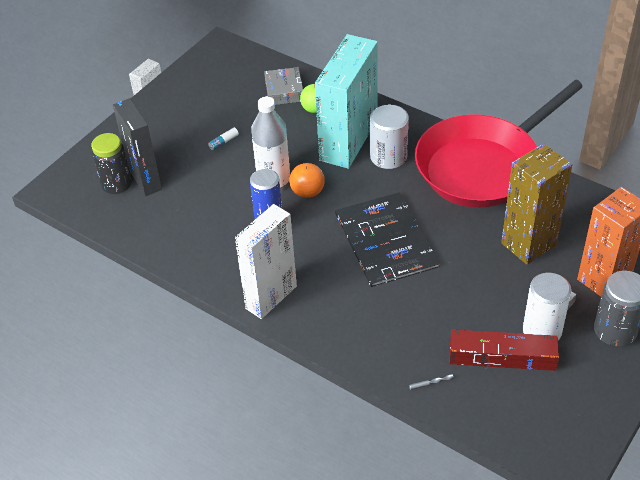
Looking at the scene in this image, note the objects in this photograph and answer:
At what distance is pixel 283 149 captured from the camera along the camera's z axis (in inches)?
77.11

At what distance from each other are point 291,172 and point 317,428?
3.067 ft

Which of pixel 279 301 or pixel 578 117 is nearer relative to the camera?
pixel 279 301

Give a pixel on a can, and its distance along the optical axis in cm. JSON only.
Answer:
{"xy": [389, 136], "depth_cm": 199.3}

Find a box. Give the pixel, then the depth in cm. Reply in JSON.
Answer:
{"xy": [137, 146], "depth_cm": 194.3}

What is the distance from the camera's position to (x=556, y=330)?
173.4 centimetres

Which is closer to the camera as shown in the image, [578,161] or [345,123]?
[345,123]

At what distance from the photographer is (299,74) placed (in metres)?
2.224

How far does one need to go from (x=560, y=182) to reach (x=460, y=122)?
14.73 inches

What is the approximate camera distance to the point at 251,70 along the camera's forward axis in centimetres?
228.5

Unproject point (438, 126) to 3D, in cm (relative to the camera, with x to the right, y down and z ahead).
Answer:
(23.7, -22.7, 208.1)

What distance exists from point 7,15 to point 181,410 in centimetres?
196.0

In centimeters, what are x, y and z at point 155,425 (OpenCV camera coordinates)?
(-43.1, 48.6, 272.9)

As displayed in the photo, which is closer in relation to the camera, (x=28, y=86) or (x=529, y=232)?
(x=529, y=232)

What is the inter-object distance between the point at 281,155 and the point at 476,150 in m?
0.404

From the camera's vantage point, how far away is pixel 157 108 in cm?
221.3

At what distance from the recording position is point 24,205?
2.046 m

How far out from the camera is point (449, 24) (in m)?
3.818

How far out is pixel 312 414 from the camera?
107.56 inches
